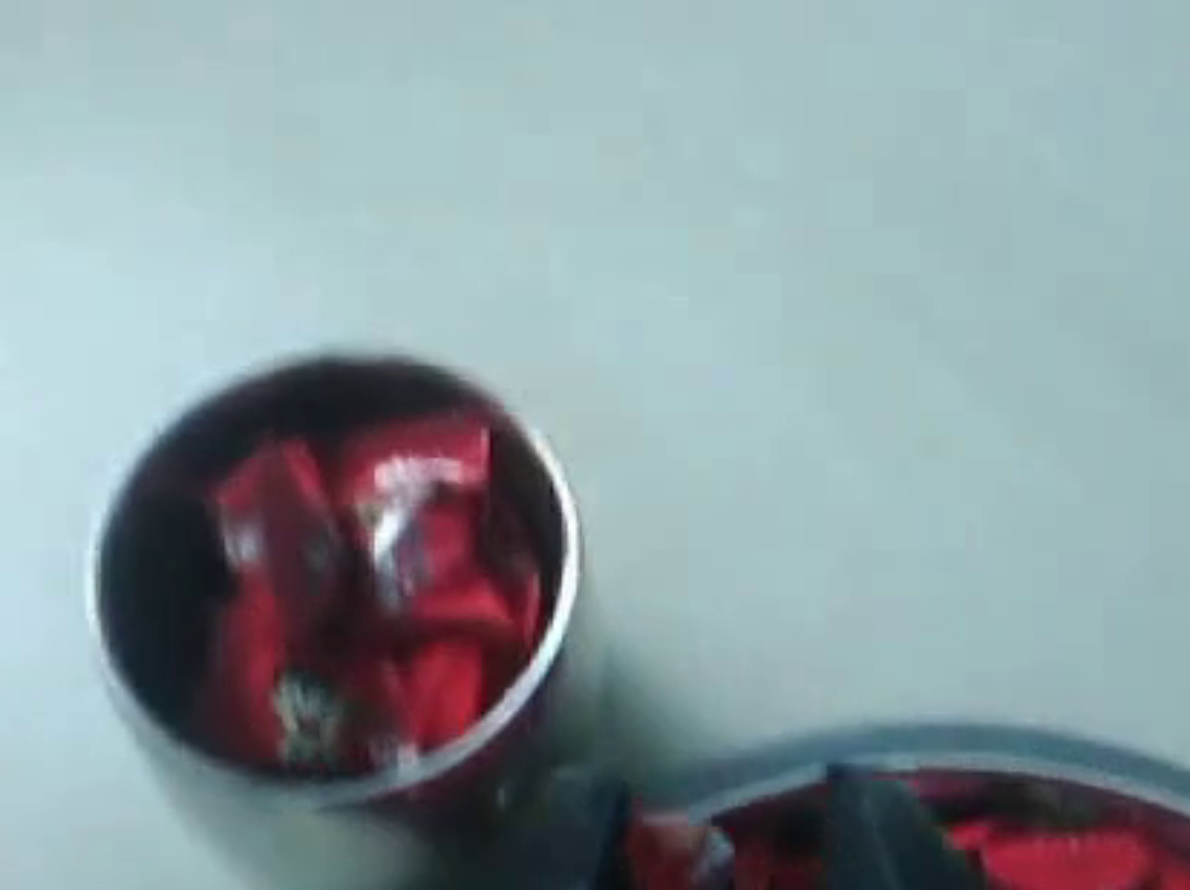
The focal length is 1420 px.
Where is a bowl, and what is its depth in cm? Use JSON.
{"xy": [341, 839], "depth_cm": 19.3}
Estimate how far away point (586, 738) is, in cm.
26.1
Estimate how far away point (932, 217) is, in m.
0.332
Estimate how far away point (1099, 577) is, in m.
0.297
